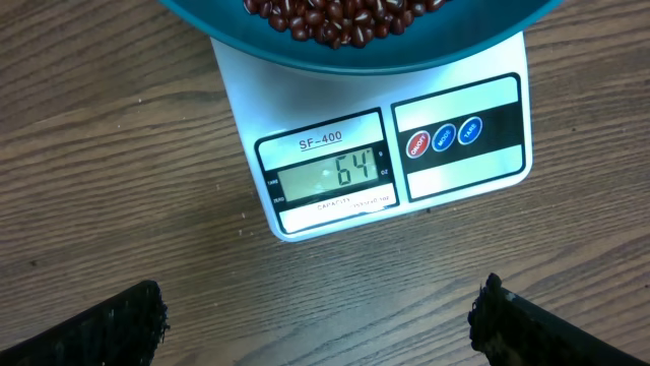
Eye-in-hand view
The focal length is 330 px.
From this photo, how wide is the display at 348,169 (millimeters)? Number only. 17
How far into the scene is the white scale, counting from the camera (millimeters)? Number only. 176
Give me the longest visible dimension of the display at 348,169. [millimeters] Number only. 52
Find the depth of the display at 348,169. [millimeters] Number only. 179
